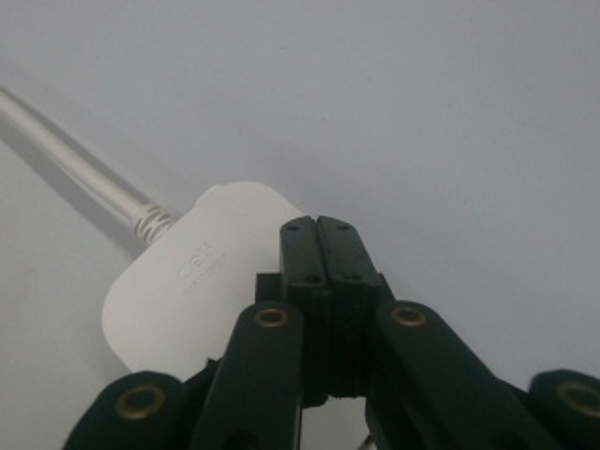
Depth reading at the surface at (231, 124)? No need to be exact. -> About 17 cm.
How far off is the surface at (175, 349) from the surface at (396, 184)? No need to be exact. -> About 11 cm.
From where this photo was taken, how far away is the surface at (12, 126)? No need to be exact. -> It's about 16 cm away.
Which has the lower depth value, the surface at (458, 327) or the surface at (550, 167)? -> The surface at (458, 327), I think.
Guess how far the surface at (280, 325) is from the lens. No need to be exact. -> Its depth is about 7 cm.
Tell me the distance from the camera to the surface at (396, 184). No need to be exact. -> Roughly 17 cm from the viewpoint.
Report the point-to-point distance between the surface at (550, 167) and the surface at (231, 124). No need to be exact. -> Straight line: 13 cm.
